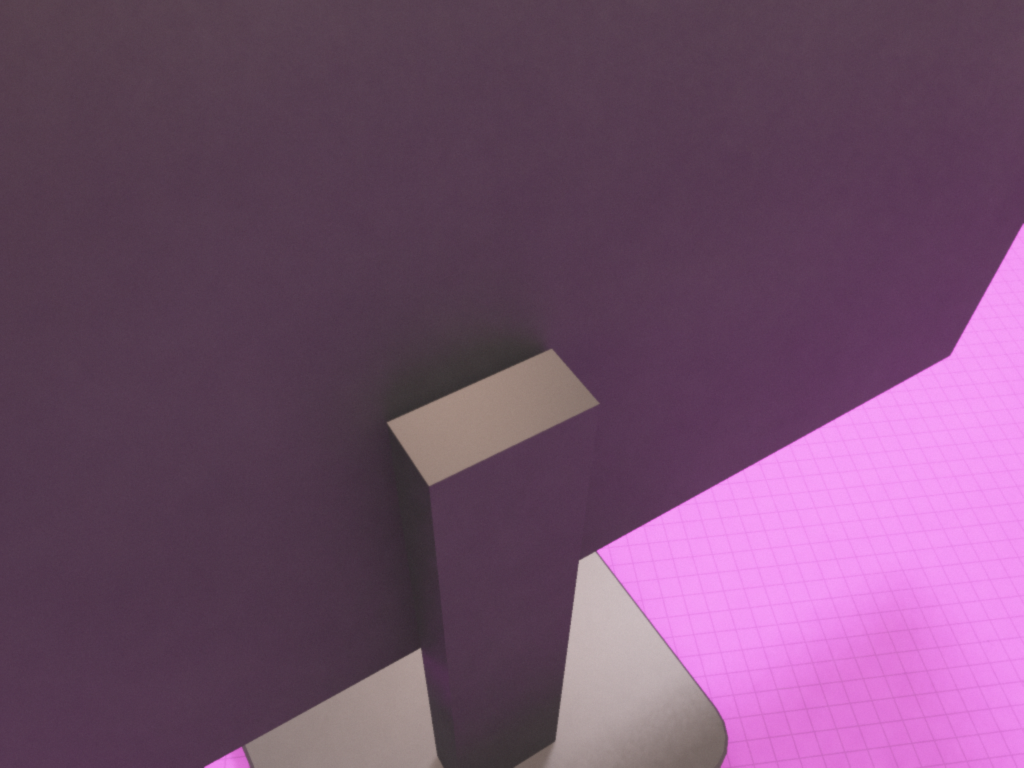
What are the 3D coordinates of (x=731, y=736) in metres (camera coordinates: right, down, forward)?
(0.115, 0.185, 0.476)

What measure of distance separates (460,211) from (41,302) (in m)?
0.093

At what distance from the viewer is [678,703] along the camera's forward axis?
18.79 inches

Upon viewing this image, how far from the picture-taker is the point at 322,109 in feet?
0.587

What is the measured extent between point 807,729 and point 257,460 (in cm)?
36.6

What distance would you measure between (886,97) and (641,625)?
1.046ft

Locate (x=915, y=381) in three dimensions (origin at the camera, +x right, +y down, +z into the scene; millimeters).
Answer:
(284, -2, 640)

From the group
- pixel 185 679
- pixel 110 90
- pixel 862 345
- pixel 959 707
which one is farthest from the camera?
pixel 959 707

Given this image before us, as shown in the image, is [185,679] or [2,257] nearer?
[2,257]

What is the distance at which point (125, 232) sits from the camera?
6.84 inches

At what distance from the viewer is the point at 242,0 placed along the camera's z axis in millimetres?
156

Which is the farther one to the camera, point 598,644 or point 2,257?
point 598,644

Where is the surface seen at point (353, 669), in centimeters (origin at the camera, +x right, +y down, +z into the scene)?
(-6.1, 10.9, 34.8)

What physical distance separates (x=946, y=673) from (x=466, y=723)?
286mm

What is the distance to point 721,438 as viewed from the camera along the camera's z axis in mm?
389

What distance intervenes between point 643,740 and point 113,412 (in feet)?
1.156

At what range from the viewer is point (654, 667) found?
49.0 cm

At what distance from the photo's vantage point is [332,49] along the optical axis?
172mm

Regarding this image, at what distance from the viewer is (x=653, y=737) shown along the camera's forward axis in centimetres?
46.6

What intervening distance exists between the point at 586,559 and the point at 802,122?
32.3 cm

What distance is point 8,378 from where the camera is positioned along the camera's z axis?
181 mm

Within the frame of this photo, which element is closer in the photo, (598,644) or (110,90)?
(110,90)

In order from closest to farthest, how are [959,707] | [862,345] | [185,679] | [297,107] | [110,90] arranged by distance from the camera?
1. [110,90]
2. [297,107]
3. [185,679]
4. [862,345]
5. [959,707]
